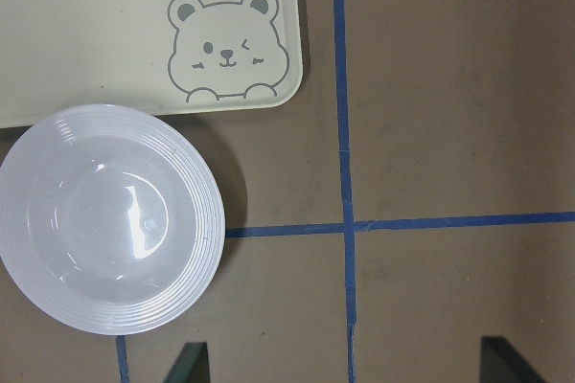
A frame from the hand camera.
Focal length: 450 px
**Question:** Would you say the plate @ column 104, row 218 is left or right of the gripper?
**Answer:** Left.

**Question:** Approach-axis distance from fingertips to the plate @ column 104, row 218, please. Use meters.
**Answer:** About 0.287 m.

